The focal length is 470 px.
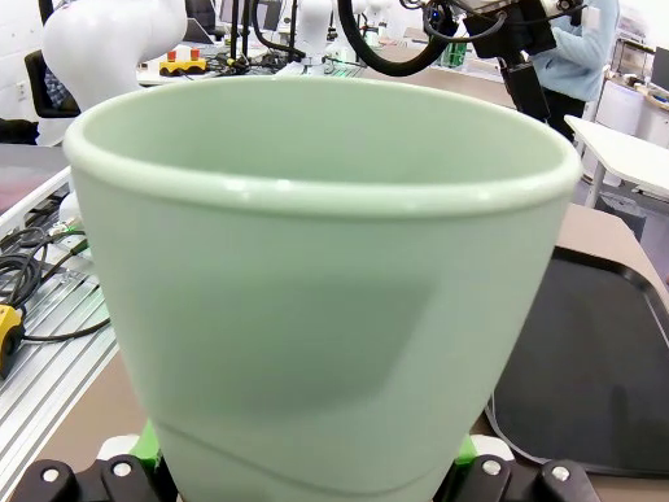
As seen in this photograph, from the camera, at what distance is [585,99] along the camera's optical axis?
5.499 ft

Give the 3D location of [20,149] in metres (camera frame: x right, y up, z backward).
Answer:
(-0.720, 0.239, -0.892)

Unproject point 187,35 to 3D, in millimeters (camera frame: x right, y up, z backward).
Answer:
(-857, 1286, -2487)

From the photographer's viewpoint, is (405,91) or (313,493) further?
(405,91)

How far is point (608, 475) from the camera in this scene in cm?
29.0

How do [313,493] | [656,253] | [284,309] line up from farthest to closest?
[656,253] > [313,493] > [284,309]

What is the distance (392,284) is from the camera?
0.164 ft

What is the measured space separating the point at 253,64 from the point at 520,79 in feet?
5.666

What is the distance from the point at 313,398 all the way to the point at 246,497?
0.104ft

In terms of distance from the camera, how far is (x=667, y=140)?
117.88 inches

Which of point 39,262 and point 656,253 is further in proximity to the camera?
point 656,253

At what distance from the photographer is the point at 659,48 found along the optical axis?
3.001m

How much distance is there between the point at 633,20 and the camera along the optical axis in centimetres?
361.0

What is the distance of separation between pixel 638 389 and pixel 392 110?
1.391ft

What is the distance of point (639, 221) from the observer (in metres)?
2.008

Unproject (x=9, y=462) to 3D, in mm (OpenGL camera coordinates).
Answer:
(-332, -218, -364)

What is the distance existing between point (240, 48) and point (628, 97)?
2938mm

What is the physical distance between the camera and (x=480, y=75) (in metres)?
1.880

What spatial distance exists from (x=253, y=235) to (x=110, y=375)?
34.6cm

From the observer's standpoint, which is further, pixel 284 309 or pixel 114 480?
pixel 114 480

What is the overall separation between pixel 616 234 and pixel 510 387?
45.7 cm

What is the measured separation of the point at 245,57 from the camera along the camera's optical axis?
1980 mm

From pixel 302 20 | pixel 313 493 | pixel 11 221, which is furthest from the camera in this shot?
pixel 302 20
